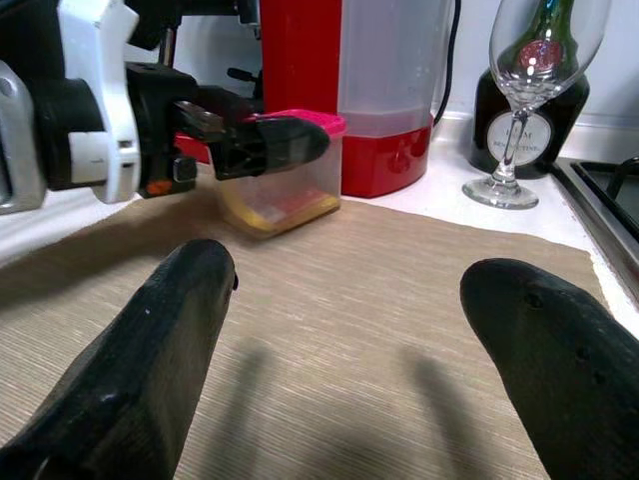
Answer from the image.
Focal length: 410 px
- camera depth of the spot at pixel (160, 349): 0.062 metres
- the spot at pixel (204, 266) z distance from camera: 0.086 metres
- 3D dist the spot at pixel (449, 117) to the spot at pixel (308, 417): 0.454 metres
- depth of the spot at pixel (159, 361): 0.061 metres
